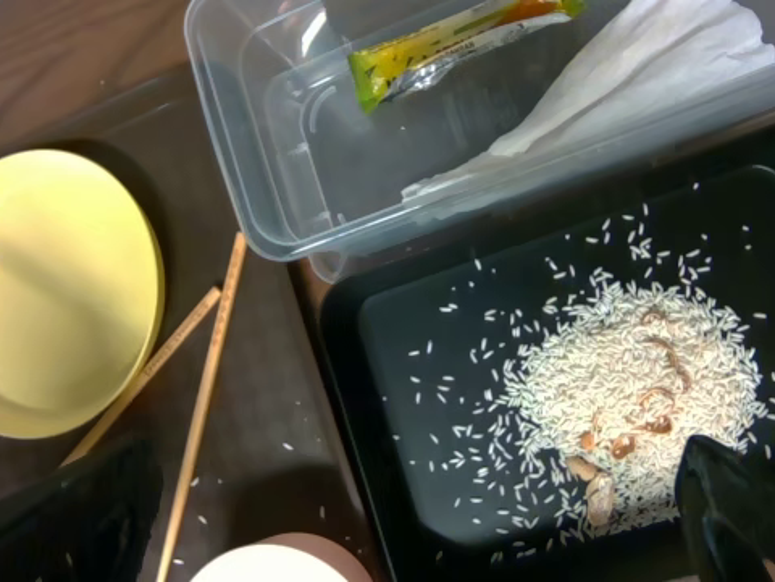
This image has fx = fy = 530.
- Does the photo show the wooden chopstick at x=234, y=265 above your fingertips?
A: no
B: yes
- B
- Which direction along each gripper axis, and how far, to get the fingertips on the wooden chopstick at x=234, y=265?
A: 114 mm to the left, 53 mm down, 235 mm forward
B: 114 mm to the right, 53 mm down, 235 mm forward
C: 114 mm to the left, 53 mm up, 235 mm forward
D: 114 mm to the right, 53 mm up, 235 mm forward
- A
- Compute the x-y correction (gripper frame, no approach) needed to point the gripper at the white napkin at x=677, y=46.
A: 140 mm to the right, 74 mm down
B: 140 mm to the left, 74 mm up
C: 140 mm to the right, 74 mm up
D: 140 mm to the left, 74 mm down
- C
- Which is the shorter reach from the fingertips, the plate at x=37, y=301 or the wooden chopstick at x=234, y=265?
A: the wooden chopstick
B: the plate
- A
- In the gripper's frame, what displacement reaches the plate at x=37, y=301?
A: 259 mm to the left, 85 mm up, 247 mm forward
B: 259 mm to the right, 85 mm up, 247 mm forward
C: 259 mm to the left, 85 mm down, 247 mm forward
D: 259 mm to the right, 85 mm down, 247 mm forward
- C
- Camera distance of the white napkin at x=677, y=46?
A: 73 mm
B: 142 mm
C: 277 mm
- C
